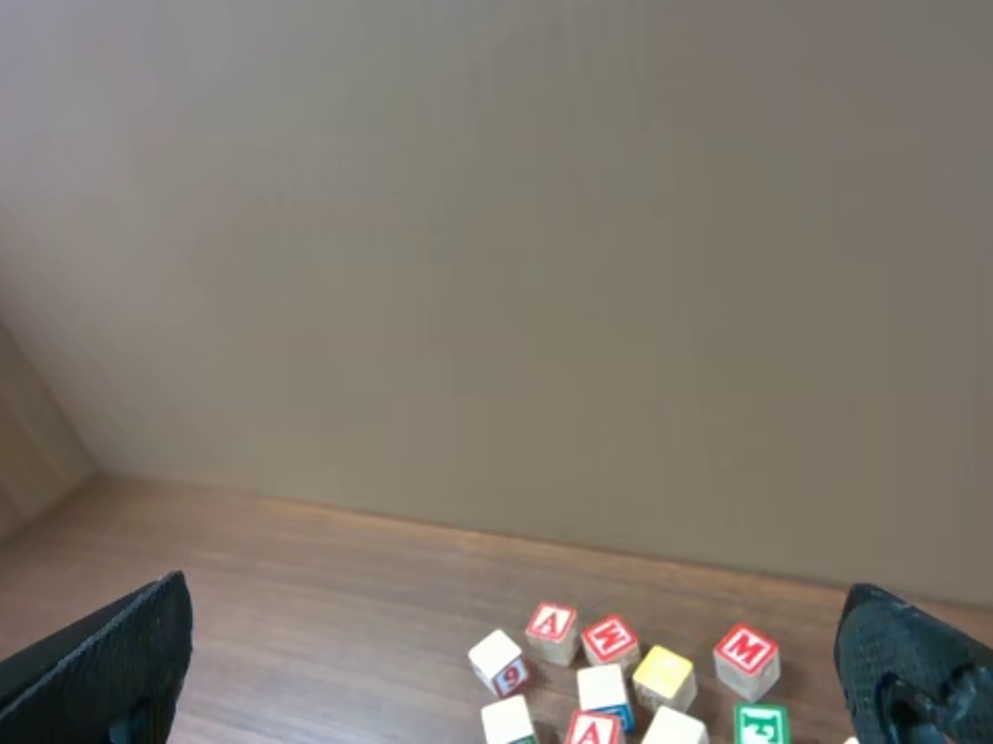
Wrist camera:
To stop the white cube near [501, 670] from being pushed sideways into the red-lettered cube near [743, 652], which side of the white cube near [501, 670] should a stopper go on, left or right, as the camera sees it? -> Right
If the red-lettered cube near [743, 652] were shoved to the right across the picture, would it head toward the edge or the middle? -> The edge
Tap the yellow cube near [660, 680] on its left side, camera view. Does the yellow cube near [660, 680] end up closer or farther, relative to the white cube near [501, 670]? -> Farther
